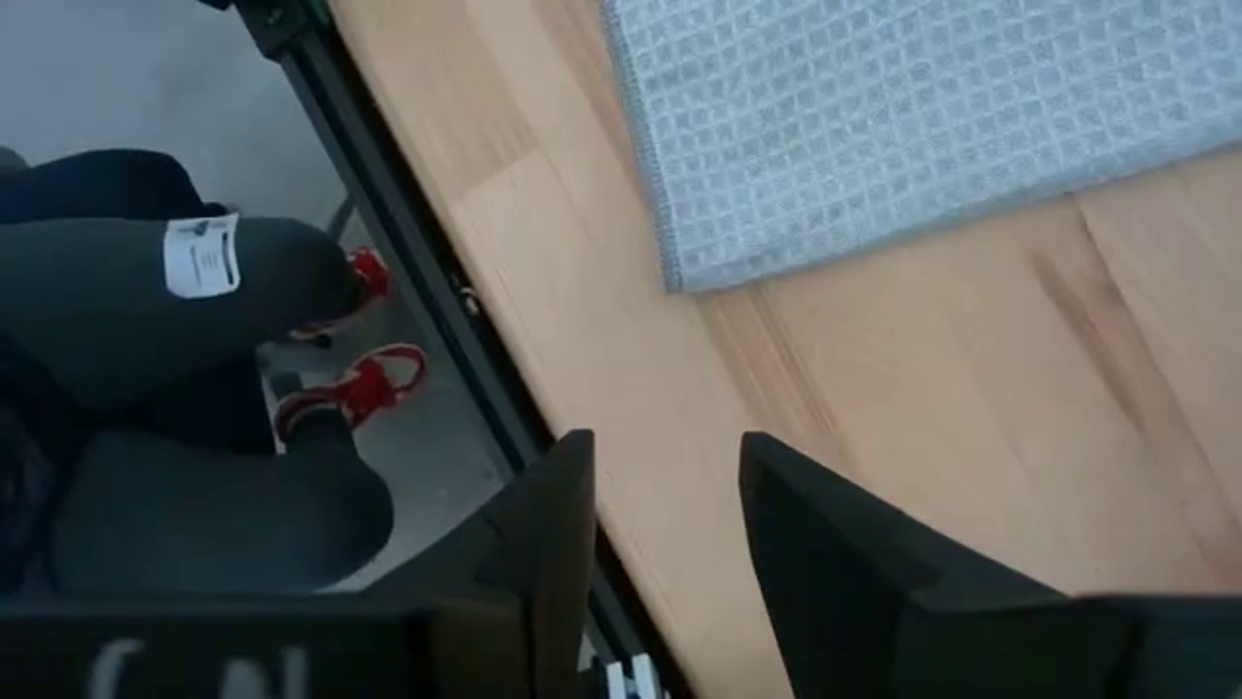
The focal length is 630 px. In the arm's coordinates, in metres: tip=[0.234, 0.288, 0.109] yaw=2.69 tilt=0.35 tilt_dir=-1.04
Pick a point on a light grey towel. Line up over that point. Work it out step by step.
Light grey towel: pixel (847, 123)
Where the gripper would land: (749, 349)
Error right in the image ≈ 0.028 m
Error up in the image ≈ 0.073 m
Image right, in the arm's axes = (cos(yaw), sin(yaw)) = (cos(2.69), sin(2.69)) = (-0.900, 0.436)
Image up, in the arm's axes = (-sin(yaw), cos(yaw)) = (-0.436, -0.900)
Move = error right × image right + error up × image up = 0.028 × (-0.900, 0.436) + 0.073 × (-0.436, -0.900) = (-0.057, -0.053) m
Target = tip + move = (0.234, 0.288) + (-0.057, -0.053) = (0.177, 0.235) m
Distance to move = √((-0.057)² + (-0.053)²) = 0.078 m
Lined up already (within 0.02 m)? 0.078 ≥ 0.02, so no
